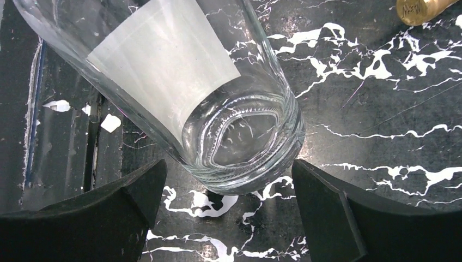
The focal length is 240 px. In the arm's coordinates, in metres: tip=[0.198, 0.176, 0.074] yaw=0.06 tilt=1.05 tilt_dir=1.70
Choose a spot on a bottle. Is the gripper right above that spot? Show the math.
Bottle: pixel (418, 11)
Going straight down, the gripper lands at: (236, 166)
Error right in the picture ≈ 0.137 m
Error up in the picture ≈ 0.107 m
Picture right, in the arm's axes = (cos(yaw), sin(yaw)) = (cos(0.06), sin(0.06)) = (0.998, 0.060)
Picture up, in the arm's axes = (-sin(yaw), cos(yaw)) = (-0.060, 0.998)
Move = error right × picture right + error up × picture up = 0.137 × (0.998, 0.060) + 0.107 × (-0.060, 0.998) = (0.130, 0.115) m
Target = tip + move = (0.198, 0.176) + (0.130, 0.115) = (0.328, 0.291) m
Length of the move = √(0.130² + 0.115²) = 0.174 m
Lined up (within 0.02 m)? 0.174 ≥ 0.02, so no
